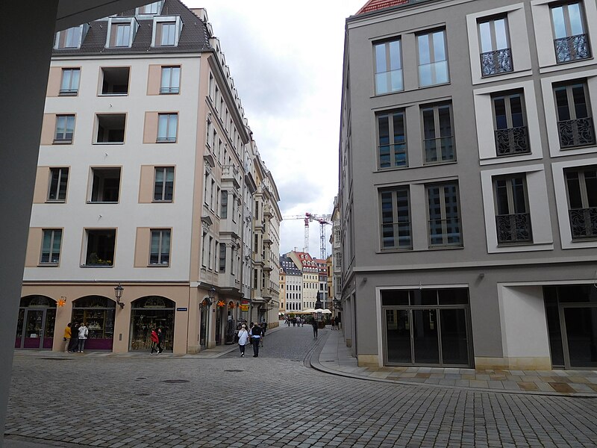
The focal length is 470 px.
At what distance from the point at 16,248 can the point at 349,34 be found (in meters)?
20.9

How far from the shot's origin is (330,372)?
58.0ft

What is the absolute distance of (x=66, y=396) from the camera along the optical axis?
11.3 metres

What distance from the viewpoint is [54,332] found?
87.1 feet

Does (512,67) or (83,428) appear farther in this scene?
(512,67)

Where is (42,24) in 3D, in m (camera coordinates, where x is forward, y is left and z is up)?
(3.25, 1.78, 1.39)

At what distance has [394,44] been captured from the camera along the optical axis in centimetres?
2098

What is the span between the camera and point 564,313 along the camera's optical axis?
17.2 meters

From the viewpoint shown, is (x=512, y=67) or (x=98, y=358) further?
(x=98, y=358)

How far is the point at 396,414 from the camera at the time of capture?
9.53m

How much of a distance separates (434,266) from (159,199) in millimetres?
16730

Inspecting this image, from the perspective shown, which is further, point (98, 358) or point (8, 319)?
point (98, 358)

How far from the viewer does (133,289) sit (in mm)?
26484

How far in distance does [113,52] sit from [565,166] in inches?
1032

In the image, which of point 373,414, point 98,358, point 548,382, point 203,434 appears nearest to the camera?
point 203,434

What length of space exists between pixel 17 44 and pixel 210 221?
86.8 feet

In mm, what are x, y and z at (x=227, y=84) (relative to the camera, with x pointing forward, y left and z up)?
(35375, 5340, 10538)

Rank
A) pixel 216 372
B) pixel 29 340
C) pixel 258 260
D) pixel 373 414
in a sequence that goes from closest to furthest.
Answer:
1. pixel 373 414
2. pixel 216 372
3. pixel 29 340
4. pixel 258 260

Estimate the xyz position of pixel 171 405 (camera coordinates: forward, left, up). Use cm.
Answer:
(1035, 282, -401)

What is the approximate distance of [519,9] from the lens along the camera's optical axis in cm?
1895

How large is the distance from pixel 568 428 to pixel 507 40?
52.5 feet

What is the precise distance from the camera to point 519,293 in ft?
57.7

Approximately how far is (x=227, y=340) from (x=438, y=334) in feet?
65.2
